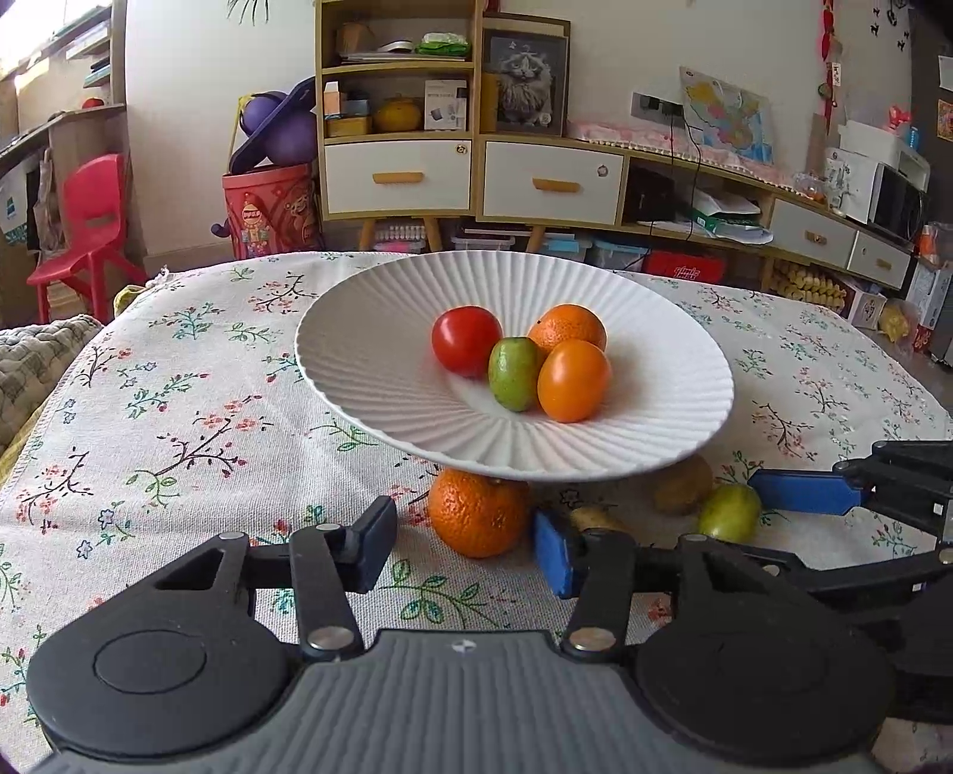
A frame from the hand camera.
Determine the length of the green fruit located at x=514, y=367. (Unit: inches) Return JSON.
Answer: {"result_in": 1.3}
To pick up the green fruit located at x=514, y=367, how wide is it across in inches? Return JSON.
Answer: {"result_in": 0.9}
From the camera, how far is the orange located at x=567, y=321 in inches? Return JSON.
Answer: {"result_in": 8.3}
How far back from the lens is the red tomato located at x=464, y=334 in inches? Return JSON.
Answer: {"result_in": 8.5}
